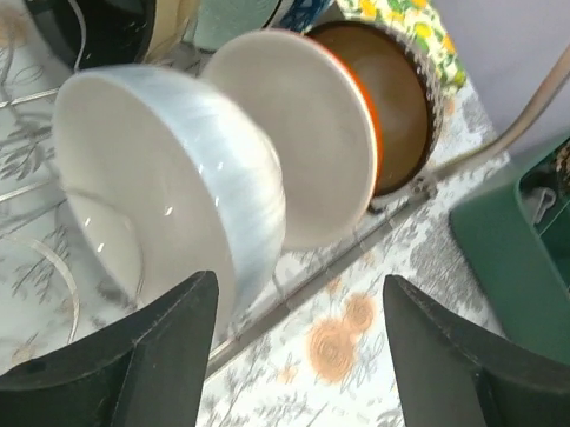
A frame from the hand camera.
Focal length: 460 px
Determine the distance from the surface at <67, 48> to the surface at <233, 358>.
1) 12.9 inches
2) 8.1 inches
2) 8.1 inches

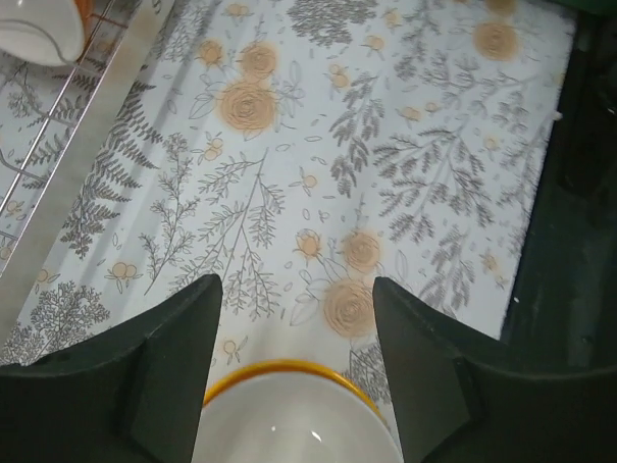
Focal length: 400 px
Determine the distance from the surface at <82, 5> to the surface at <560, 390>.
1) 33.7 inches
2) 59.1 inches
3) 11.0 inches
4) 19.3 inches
3) 11.0 inches

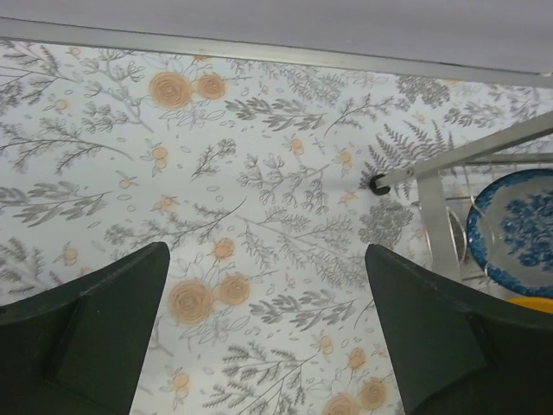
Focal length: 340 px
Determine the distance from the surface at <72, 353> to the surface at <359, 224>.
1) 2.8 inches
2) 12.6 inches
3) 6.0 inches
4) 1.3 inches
2) 12.6 inches

